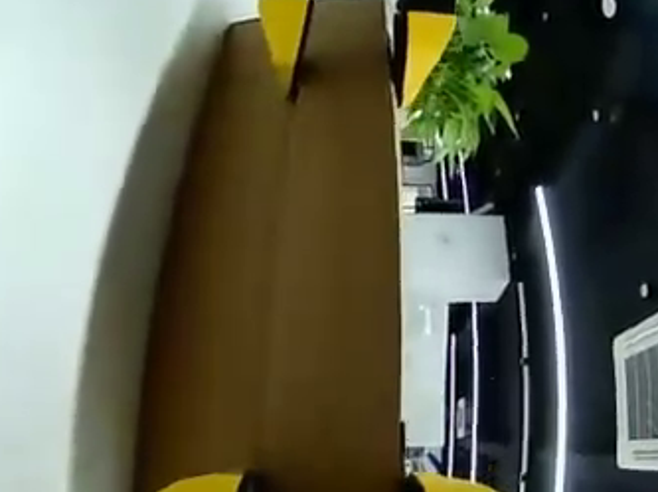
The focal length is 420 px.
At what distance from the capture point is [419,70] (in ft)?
0.570

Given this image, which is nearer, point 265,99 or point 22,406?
point 22,406

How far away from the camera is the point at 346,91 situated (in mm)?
173

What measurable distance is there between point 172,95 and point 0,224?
0.108m

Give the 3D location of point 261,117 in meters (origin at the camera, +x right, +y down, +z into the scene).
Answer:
(-0.030, -0.059, 0.182)

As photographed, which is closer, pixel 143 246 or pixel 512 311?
pixel 143 246

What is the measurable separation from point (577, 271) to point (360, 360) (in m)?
3.982

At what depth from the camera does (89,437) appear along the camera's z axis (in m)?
0.108

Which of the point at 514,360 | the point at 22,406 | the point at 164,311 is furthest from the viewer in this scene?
the point at 514,360

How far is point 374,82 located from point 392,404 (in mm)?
134

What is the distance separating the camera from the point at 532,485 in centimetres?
389.6

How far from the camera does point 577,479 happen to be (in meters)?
2.729

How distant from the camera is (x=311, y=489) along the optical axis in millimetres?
96

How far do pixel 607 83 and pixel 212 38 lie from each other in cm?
363.4

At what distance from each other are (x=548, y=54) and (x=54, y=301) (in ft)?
15.688

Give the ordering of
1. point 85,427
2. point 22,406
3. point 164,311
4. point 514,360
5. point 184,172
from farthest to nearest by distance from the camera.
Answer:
point 514,360 → point 184,172 → point 164,311 → point 85,427 → point 22,406

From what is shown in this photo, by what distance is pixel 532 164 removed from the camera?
435.2 centimetres

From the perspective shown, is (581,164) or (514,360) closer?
(581,164)

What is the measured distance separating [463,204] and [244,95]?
5982 millimetres

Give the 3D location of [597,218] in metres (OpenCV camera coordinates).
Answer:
(2.296, -0.295, 3.037)

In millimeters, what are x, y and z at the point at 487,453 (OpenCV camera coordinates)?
(2292, 2886, 5093)

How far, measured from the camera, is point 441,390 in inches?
43.31

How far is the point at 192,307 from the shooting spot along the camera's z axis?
132mm
